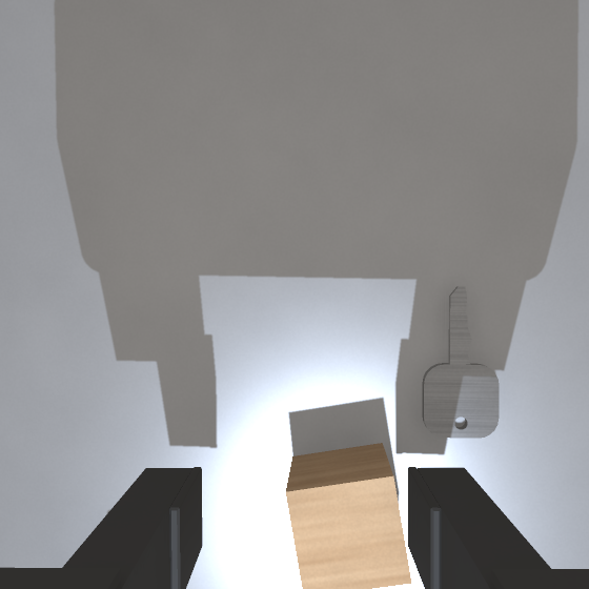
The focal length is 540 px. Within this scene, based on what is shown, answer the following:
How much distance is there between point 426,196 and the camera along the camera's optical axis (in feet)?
0.56

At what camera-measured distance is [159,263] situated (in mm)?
177

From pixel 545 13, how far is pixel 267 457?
0.17 meters

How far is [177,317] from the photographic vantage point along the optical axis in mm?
177

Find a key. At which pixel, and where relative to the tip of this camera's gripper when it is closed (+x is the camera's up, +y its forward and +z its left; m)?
(460, 384), offset (0.028, 0.025, -0.049)

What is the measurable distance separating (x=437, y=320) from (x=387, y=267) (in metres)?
0.02

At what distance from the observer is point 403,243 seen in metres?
0.17

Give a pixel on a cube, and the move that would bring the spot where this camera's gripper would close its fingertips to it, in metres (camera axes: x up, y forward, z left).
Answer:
(346, 520), offset (-0.004, 0.002, -0.011)

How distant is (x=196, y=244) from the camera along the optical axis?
0.18m

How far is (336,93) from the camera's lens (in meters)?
0.17

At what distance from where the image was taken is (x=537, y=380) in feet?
0.56

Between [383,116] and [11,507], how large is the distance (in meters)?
0.18

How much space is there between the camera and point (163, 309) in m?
0.18

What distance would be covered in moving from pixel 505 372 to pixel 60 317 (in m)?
0.15

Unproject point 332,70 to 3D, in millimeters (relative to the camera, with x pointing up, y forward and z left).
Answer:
(71, 172, -12)

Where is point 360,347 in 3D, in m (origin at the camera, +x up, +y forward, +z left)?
(-0.017, 0.174, -0.021)
